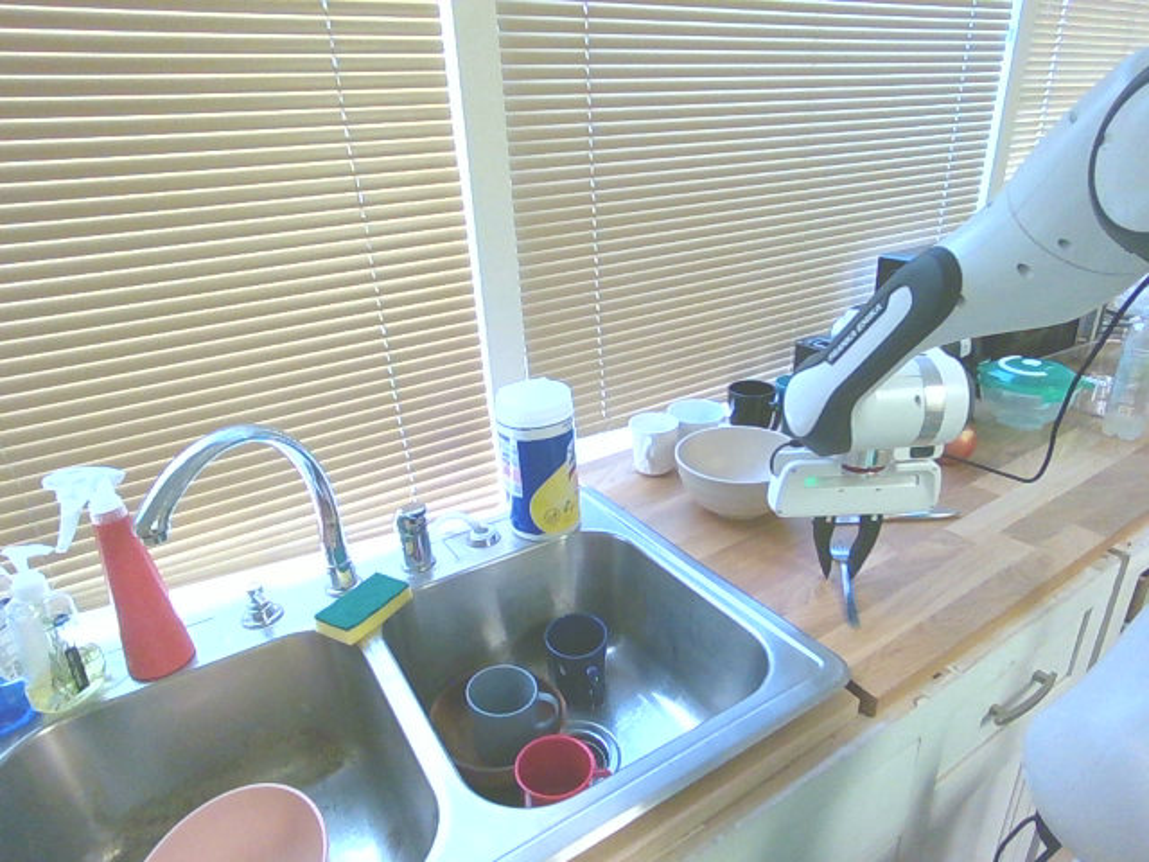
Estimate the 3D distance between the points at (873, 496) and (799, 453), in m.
0.104
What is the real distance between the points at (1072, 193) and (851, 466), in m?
0.406
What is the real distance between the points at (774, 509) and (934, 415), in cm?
22.7
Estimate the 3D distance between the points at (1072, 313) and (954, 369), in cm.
17.5
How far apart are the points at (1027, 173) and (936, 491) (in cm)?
45.4
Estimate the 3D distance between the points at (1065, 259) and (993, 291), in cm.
4.8
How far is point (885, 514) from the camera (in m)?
0.858
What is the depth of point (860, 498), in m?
0.840
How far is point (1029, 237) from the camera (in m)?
0.477
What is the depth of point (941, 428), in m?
0.679
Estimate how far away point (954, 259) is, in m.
0.526
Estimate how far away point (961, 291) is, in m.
0.520
